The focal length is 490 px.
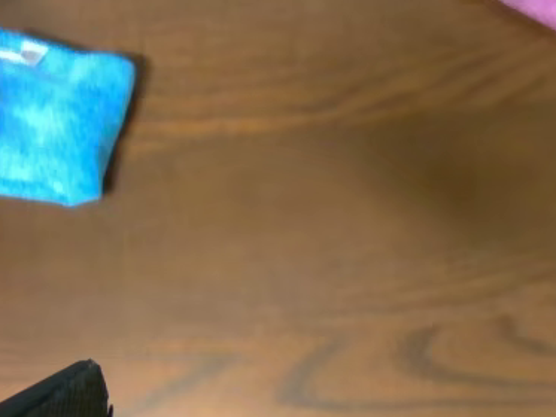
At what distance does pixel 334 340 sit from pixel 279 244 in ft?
0.28

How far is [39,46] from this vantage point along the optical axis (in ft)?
1.38

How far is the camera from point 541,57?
1.365 feet

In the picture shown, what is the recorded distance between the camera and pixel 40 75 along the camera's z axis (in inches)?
16.06

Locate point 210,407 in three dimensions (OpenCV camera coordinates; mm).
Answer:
(-48, 145, 355)

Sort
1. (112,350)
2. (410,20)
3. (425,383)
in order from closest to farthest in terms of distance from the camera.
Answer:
1. (425,383)
2. (112,350)
3. (410,20)

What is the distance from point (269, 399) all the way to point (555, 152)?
308 millimetres

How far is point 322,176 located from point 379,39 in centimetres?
14.3

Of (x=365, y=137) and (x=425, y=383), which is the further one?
(x=365, y=137)

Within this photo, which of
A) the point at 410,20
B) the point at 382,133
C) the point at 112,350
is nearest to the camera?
the point at 112,350

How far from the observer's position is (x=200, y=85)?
0.44 meters

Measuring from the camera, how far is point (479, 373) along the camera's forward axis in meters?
0.34

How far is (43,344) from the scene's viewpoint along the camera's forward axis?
38.1cm

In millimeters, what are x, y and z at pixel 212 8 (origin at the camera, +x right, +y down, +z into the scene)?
(-59, -186, 462)

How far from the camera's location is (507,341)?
0.35 m

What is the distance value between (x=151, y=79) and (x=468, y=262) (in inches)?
12.35

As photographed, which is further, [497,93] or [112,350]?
[497,93]

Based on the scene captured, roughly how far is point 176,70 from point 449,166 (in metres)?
0.25

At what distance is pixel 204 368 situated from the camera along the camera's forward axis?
364 mm

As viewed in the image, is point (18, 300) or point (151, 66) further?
point (151, 66)

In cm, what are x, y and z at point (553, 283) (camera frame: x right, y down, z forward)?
(21.6, 5.9, 35.6)

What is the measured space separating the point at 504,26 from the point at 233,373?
1.262ft

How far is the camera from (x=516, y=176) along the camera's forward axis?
38.5 cm
